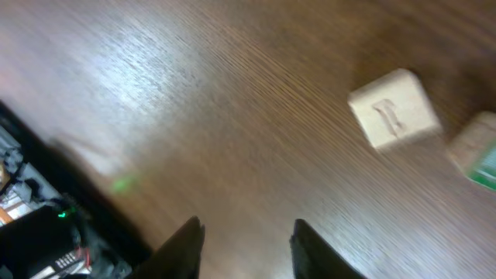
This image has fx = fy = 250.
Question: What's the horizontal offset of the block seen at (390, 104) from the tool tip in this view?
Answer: 0.073 m to the right.

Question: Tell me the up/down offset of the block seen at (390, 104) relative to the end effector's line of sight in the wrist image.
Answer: 0.034 m up.

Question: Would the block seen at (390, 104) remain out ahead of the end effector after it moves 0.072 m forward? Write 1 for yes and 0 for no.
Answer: 0

